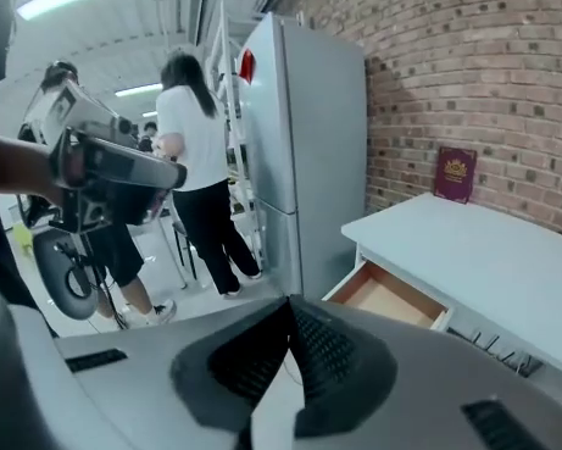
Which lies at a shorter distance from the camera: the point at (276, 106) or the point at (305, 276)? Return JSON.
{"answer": "point at (276, 106)"}
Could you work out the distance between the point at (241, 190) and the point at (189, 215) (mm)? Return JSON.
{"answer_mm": 415}
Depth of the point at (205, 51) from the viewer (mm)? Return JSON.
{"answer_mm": 1989}
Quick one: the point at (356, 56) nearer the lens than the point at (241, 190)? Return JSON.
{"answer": true}
